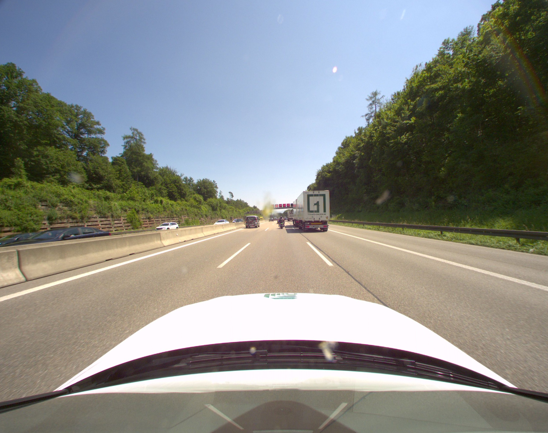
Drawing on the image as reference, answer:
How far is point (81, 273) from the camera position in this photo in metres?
6.04

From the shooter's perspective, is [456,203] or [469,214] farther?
[456,203]

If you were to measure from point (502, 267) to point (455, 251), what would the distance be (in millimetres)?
2796

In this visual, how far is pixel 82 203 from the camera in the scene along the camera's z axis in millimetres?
31360

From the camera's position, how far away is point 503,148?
1550cm

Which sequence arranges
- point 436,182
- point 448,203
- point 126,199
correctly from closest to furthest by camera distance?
point 448,203, point 436,182, point 126,199

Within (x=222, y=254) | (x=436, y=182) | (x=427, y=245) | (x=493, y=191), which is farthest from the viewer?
(x=436, y=182)

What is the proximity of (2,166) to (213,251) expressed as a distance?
53.1 m

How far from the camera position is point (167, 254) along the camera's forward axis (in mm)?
8810

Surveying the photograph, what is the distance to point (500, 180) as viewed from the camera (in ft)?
52.5

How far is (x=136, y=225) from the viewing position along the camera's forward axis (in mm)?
40800

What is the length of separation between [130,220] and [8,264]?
41.4 metres

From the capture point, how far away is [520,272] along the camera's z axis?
511 centimetres

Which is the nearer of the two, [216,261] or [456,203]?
[216,261]

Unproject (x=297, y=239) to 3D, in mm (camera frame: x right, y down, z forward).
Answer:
(1385, 1615, 14184)

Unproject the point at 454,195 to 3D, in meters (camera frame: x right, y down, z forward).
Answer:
(16.23, -1.83, 18.82)

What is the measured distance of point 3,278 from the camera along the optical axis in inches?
190

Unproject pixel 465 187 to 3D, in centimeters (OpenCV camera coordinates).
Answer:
(1767, -259, 1935)

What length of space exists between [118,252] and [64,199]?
31277 millimetres

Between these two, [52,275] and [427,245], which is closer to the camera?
[52,275]

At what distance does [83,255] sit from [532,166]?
25.7 meters

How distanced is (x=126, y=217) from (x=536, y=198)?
52.0m

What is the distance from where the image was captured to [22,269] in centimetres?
523
